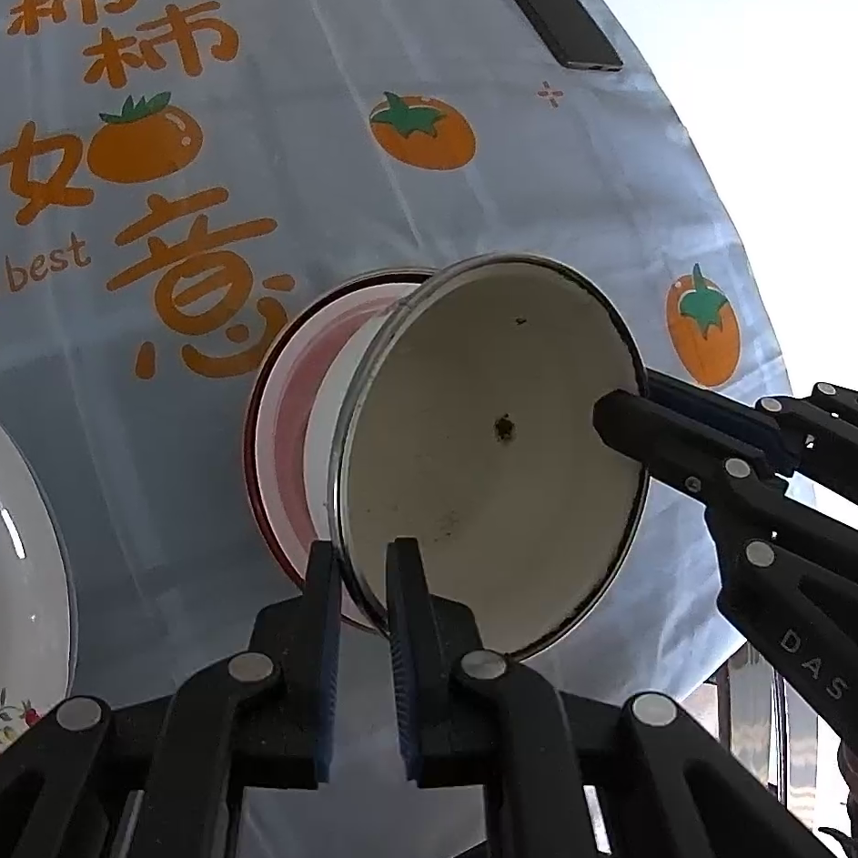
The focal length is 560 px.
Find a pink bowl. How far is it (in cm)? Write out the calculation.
Pixel: (302, 414)
Opposite edges: (259, 528), (363, 275)
Apparent size = √((363 − 259)² + (528 − 275)²) = 274 px
Real size ≈ 8.9 cm
Distance from the camera = focal length × real size ÷ apparent size = 560 × 8.9 ÷ 274 = 18.2 cm
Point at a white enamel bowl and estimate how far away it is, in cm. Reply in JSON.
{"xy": [489, 459], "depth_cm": 17.1}
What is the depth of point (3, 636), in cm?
16.4
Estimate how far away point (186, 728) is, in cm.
6.4
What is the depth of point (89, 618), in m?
0.195
